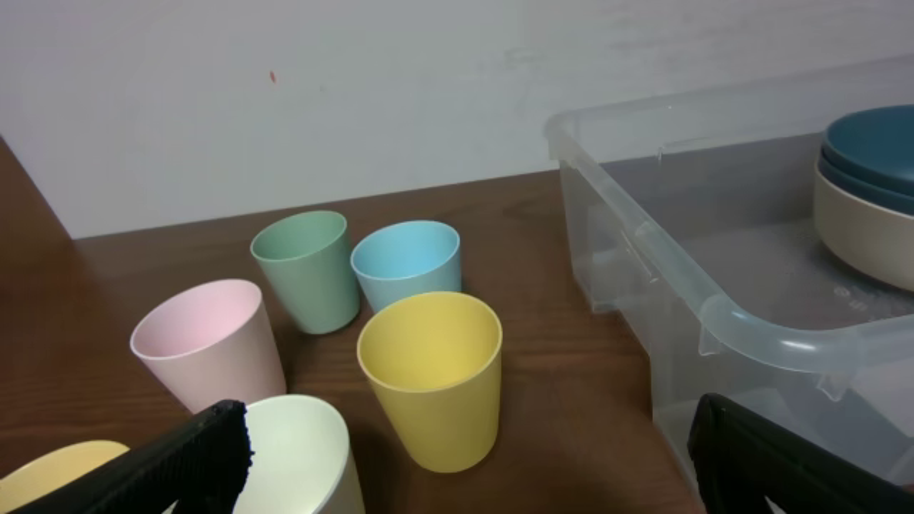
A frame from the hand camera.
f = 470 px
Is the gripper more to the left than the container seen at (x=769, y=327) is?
Yes
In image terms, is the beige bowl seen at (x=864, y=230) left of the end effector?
No
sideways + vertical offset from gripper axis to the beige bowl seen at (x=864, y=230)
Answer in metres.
Aligning the claw with the beige bowl seen at (x=864, y=230) in the end effector's frame takes 0.270 metres right and 0.046 metres down.
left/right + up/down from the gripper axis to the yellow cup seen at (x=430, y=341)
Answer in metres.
The alignment correction needed for the yellow cup seen at (x=430, y=341) in the gripper frame is 0.018 metres left and 0.099 metres down.
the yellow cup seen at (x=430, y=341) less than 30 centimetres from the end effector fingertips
Yes
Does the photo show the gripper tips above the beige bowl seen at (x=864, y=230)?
No.
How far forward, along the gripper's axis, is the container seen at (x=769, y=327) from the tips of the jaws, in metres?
To be level with the container seen at (x=769, y=327), the gripper must still advance 0.052 metres.
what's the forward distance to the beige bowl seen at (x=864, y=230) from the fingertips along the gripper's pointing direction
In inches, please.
To be level with the beige bowl seen at (x=864, y=230), the gripper must still advance 8.4 inches.
